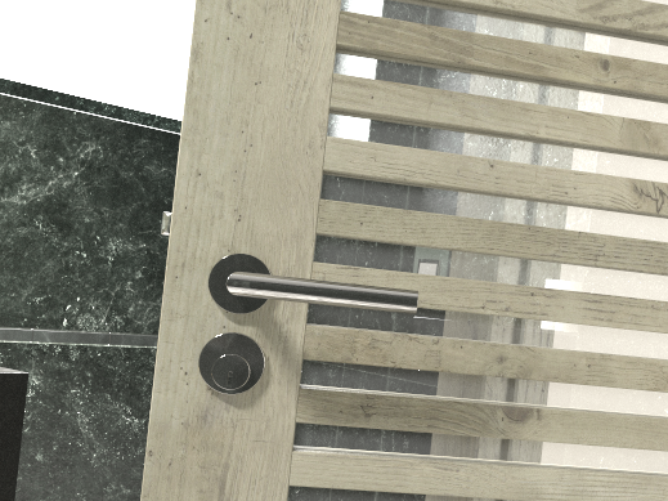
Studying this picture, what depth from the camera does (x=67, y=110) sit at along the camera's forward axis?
258 centimetres

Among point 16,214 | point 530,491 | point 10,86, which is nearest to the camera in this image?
point 530,491

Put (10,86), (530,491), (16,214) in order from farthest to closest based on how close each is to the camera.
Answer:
(10,86) > (16,214) > (530,491)

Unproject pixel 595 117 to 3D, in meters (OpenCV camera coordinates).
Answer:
(0.28, -0.15, 1.21)

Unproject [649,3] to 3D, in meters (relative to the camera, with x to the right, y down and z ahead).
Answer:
(0.34, -0.28, 1.21)

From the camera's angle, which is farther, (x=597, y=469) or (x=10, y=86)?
(x=10, y=86)

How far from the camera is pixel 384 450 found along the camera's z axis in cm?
122

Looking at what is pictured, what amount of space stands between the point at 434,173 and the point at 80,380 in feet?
5.24

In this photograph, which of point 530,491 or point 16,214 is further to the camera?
point 16,214

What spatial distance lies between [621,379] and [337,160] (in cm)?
38

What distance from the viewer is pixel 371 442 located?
122 cm

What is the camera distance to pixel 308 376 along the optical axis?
1.22 m

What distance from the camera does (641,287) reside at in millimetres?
1226

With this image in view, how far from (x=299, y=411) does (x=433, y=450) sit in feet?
0.49

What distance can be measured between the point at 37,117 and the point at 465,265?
1.52 m

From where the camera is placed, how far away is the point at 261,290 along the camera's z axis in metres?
1.12

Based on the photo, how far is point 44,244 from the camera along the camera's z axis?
8.40 feet

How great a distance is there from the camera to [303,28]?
47.8 inches

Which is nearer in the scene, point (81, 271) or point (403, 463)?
point (403, 463)

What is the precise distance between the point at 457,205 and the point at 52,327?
1.54 meters

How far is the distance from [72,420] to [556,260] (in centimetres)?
166

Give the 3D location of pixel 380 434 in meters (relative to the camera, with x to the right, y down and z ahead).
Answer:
(0.05, 0.20, 1.22)

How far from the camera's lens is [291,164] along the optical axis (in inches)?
47.6
